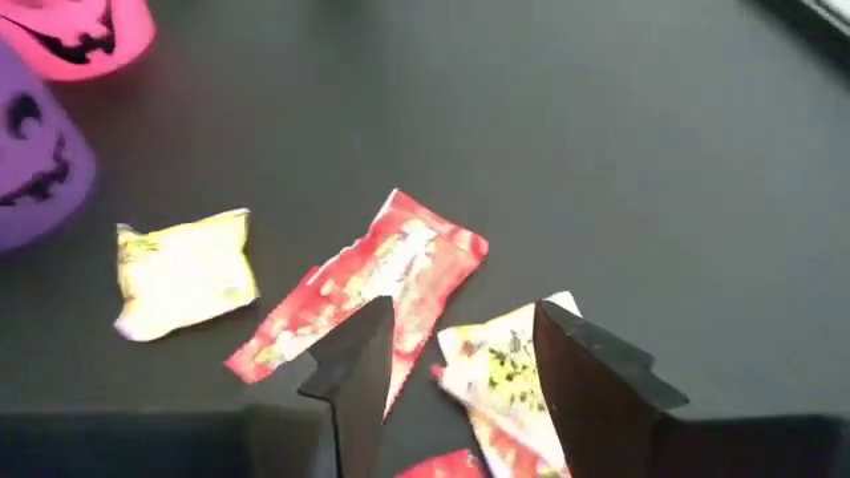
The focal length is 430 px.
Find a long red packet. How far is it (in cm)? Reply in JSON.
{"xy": [417, 254], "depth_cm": 24.8}
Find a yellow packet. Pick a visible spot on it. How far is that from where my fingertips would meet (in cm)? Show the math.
Where the fingertips would meet: pixel (472, 314), depth ≈ 10.9 cm
Yellow packet: pixel (183, 270), depth ≈ 24.2 cm
Forward = object depth - fingertip depth = 24.2 - 10.9 = 13.3 cm
Right of the fingertips ≈ -15.0 cm
Down from the fingertips ≈ -0.2 cm
Distance = √(forward² + right² + down²) = √(13.3² + (-15.0)² + (-0.2)²) = 20.0 cm
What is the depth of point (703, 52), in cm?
34.6
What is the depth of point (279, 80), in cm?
35.0
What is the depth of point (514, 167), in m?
0.290
